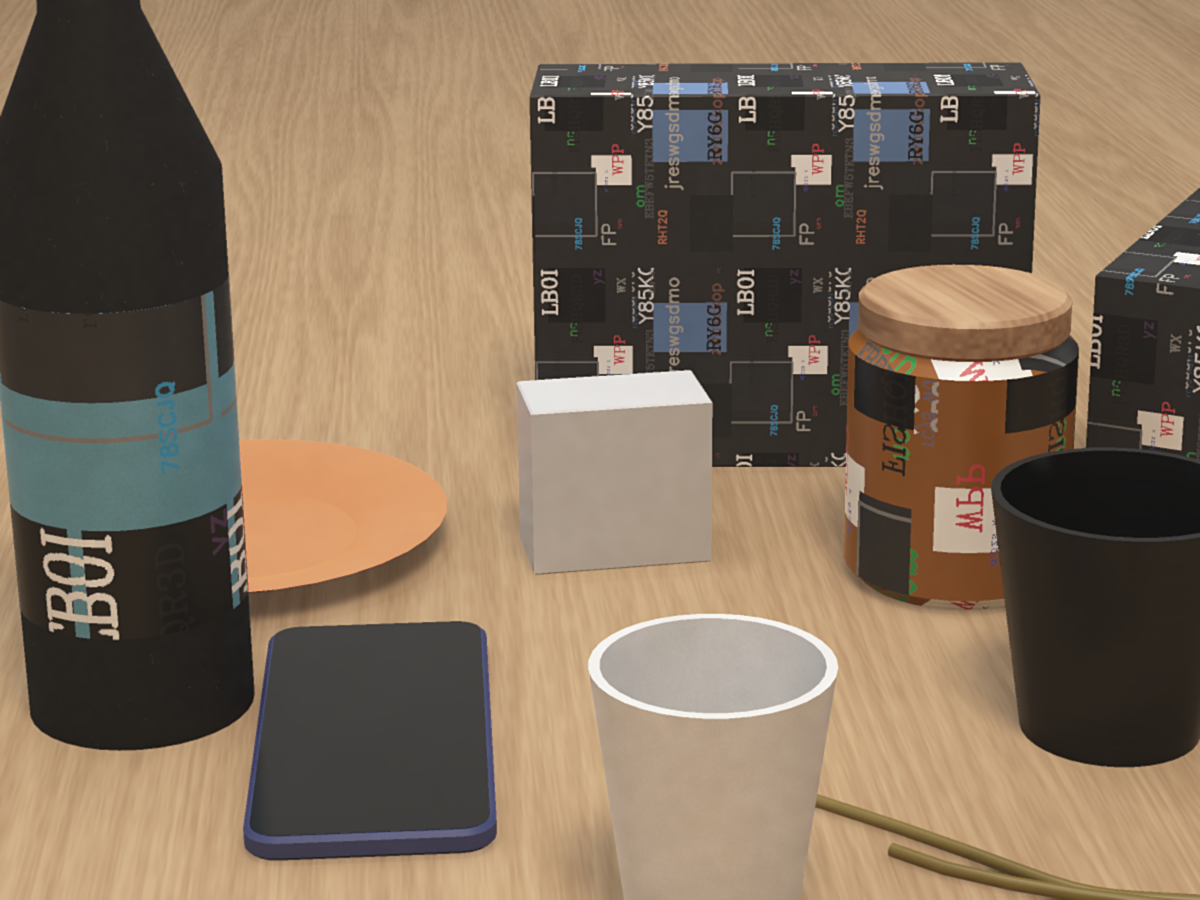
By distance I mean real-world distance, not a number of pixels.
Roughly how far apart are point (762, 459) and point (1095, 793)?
0.310m

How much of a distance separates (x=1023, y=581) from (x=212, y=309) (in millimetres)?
272

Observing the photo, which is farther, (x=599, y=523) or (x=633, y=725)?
(x=599, y=523)

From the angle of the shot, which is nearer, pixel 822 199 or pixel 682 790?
pixel 682 790

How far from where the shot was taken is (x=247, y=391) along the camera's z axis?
1.203 m

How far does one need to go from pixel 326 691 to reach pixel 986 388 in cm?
25.5

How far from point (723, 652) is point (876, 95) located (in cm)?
36.1

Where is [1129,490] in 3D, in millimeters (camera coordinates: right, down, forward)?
(178, 14, 875)

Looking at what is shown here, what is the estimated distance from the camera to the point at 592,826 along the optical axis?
31.66 inches

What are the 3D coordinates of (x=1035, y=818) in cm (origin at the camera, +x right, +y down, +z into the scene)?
(13.5, 11.4, 80.6)

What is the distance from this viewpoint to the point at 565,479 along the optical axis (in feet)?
3.220

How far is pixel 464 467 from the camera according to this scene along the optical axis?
110.5 centimetres

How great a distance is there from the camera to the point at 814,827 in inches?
31.58

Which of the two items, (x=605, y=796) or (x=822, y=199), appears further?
(x=822, y=199)

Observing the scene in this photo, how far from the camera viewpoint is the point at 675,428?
0.982 meters

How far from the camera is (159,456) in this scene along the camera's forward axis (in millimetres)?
826

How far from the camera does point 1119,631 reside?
32.03 inches
